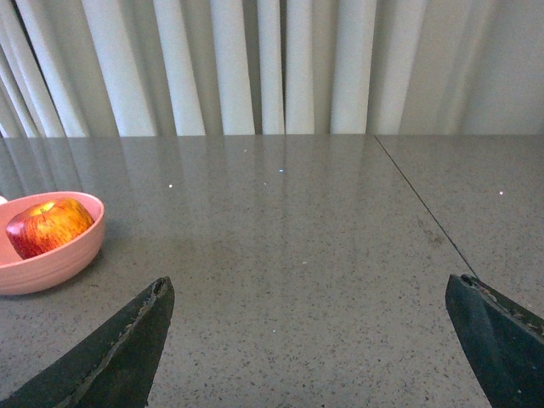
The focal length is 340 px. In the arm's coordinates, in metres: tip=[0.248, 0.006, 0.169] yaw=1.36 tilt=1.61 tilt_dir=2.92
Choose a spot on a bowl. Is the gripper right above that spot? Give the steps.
Bowl: at (36, 274)
Going straight down, the gripper lands: below the picture
Offset right in the picture ≈ -0.212 m
Offset up in the picture ≈ 0.149 m
Picture right, in the arm's axes = (cos(yaw), sin(yaw)) = (cos(1.36), sin(1.36)) = (0.209, 0.978)
Picture up, in the arm's axes = (-sin(yaw), cos(yaw)) = (-0.978, 0.209)
Move = offset right × picture right + offset up × picture up = -0.212 × (0.209, 0.978) + 0.149 × (-0.978, 0.209) = (-0.190, -0.176) m
Target = tip + move = (0.248, 0.006) + (-0.190, -0.176) = (0.058, -0.170) m
Distance to move = √((-0.190)² + (-0.176)²) = 0.259 m
Lined up (within 0.02 m)? 0.259 ≥ 0.02, so no
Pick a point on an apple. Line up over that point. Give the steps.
Apple: at (49, 224)
Going straight down, the gripper lands: below the picture
Offset right in the picture ≈ -0.214 m
Offset up in the picture ≈ 0.187 m
Picture right, in the arm's axes = (cos(yaw), sin(yaw)) = (cos(1.36), sin(1.36)) = (0.209, 0.978)
Picture up, in the arm's axes = (-sin(yaw), cos(yaw)) = (-0.978, 0.209)
Move = offset right × picture right + offset up × picture up = -0.214 × (0.209, 0.978) + 0.187 × (-0.978, 0.209) = (-0.228, -0.170) m
Target = tip + move = (0.248, 0.006) + (-0.228, -0.170) = (0.020, -0.164) m
Distance to move = √((-0.228)² + (-0.170)²) = 0.284 m
Lined up to begin with (within 0.02 m)? 0.284 ≥ 0.02, so no
